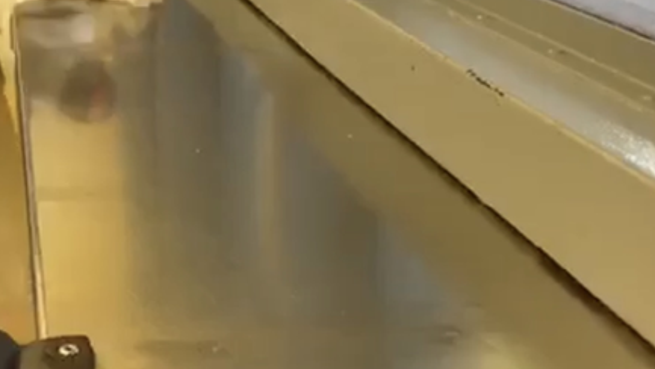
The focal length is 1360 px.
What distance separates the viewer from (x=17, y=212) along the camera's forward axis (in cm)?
178

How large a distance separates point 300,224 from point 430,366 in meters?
0.23

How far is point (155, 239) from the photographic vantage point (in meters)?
0.84

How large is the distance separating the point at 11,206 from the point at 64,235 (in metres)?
1.00

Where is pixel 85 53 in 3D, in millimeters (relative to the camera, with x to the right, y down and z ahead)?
(-251, -136, 1395)

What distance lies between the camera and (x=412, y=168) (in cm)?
101

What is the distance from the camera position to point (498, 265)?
32.5 inches

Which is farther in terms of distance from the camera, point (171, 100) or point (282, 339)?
point (171, 100)

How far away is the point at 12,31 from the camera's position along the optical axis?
1.52 meters

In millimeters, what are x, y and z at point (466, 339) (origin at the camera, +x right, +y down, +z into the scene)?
(72, 80, 718)

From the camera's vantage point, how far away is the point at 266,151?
1.05 metres

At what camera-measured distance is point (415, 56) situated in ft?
3.47

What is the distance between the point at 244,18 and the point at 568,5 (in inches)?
24.4

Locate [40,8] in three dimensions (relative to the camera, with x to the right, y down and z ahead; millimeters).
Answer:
(-346, -212, 1613)

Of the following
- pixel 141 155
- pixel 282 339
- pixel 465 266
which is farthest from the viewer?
pixel 141 155

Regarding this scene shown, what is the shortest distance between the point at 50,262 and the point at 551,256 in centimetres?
30

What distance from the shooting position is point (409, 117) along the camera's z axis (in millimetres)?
1079

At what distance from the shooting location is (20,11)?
5.24 ft

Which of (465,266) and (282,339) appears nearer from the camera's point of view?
(282,339)

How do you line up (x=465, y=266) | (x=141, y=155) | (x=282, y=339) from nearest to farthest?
1. (x=282, y=339)
2. (x=465, y=266)
3. (x=141, y=155)

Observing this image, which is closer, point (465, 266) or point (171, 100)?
point (465, 266)

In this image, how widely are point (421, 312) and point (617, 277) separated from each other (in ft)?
0.34

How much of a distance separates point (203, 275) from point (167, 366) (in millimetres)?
127
